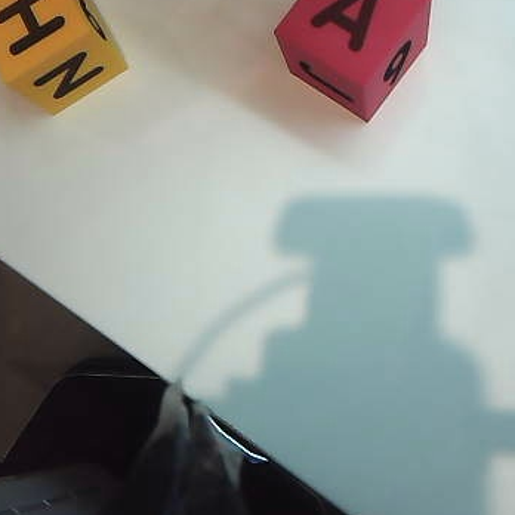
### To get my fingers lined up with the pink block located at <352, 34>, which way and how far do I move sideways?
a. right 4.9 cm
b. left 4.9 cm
a

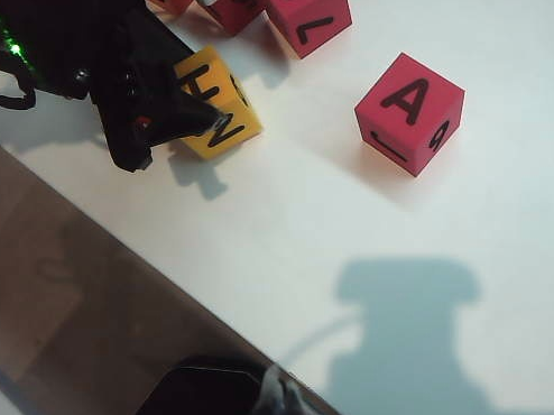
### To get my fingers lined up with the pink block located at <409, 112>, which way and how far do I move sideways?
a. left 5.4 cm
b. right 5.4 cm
b

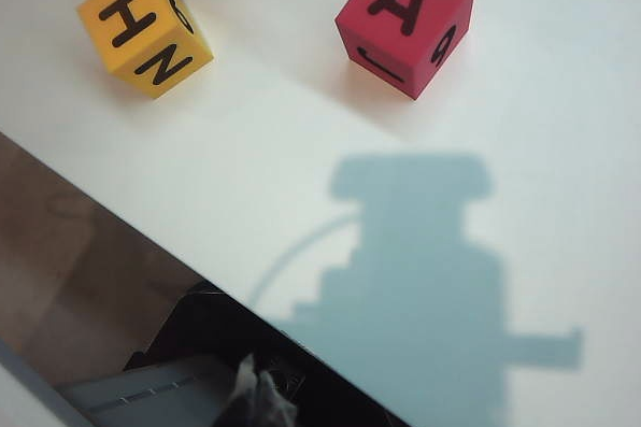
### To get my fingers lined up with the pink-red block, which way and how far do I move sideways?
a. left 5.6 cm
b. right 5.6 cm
b

